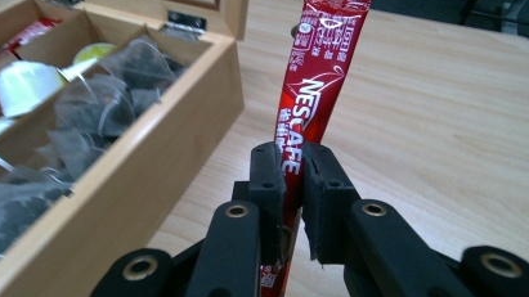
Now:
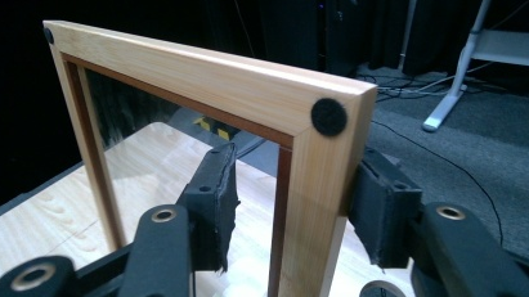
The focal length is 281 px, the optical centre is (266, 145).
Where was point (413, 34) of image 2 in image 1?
out of view
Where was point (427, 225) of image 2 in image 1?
on the gripper
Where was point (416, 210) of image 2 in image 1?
on the gripper
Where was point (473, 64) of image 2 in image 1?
out of view
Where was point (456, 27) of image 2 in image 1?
out of view
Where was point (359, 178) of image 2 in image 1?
on the gripper
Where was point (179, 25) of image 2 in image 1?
out of view
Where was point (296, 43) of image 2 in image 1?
out of view
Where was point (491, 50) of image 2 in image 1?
out of view
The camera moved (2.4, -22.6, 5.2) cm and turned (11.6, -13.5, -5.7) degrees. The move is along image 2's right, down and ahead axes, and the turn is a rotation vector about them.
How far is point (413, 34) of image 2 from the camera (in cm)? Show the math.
In image 1: out of view, so can't triangulate
Depth by eye: about 170.8 cm
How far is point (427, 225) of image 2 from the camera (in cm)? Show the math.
In image 1: it moves with the camera, so can't triangulate
Depth by eye: about 6.4 cm
